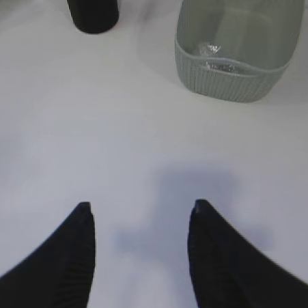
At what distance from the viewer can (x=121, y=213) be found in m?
0.42

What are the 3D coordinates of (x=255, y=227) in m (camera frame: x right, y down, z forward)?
(0.121, 0.087, 0.409)

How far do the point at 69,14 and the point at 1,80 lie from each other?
0.16 m

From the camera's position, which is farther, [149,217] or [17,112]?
[17,112]

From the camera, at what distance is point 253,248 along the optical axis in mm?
89

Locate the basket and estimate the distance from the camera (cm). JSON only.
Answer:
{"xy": [244, 85], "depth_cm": 44.6}

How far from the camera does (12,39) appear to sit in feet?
1.77

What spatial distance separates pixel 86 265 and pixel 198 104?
40.2 centimetres

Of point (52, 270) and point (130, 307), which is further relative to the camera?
point (130, 307)

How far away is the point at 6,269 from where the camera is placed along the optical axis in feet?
1.28

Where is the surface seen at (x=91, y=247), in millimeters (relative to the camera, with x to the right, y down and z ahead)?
(-20, 31, 112)

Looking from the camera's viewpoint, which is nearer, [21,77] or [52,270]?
[52,270]

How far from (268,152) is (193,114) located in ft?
0.37

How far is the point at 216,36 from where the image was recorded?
52.3 cm

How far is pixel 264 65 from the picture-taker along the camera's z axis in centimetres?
49.6

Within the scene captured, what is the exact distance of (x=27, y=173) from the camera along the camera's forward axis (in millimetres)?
440

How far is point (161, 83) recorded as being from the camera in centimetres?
49.9
